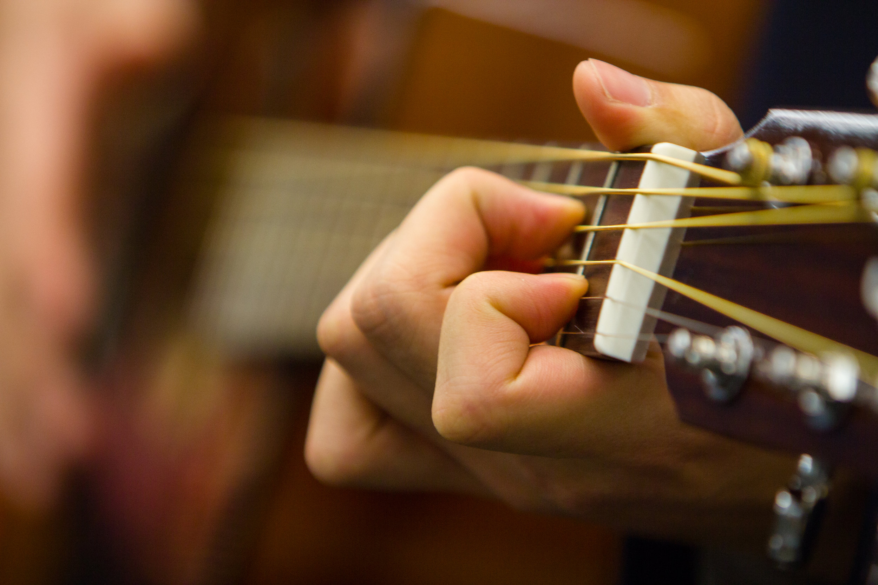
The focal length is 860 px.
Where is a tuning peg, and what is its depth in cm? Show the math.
Pixel: (798, 512)
Opposite edges: (781, 566), (814, 459)
Size in pixels = √((814 - 781)² + (566 - 459)²) = 112 px
Actual size ≈ 2.3 cm
Depth = focal length · actual size / size in pixels = 860 · 2.3 / 112 = 17.7 cm
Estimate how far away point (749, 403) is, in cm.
15.4
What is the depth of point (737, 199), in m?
0.163
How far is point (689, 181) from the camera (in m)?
0.172
